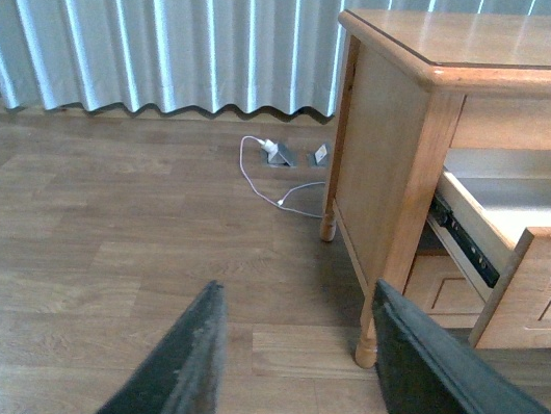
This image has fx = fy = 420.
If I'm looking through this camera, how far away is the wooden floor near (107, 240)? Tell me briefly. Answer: It's about 3.2 ft away.
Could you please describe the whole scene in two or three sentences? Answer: A piece of wooden furniture with an open drawer stands on the right, on a wood-look floor. A pale curtain hangs across the back, and a white cable is plugged into a metal floor outlet. Two blurry dark gripper fingers are visible at the bottom of the view.
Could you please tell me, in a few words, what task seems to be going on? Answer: Possibly opening or closing a drawer
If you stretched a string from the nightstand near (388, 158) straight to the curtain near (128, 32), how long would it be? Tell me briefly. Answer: Around 4.1 ft, point to point.
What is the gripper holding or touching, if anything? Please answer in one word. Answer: Nothing
